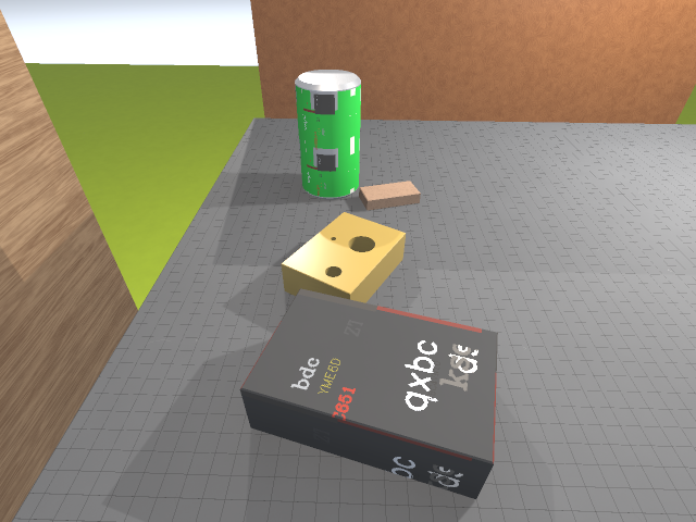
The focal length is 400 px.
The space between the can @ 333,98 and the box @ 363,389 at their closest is 187 mm.
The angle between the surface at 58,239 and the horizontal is 90 degrees.
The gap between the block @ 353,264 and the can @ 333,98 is 70 mm.
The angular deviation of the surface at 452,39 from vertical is 0 degrees.
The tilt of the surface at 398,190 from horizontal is 2 degrees.
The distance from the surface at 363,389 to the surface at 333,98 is 277 mm.
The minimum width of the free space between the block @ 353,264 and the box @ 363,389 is 16 mm.
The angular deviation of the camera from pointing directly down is 51 degrees.
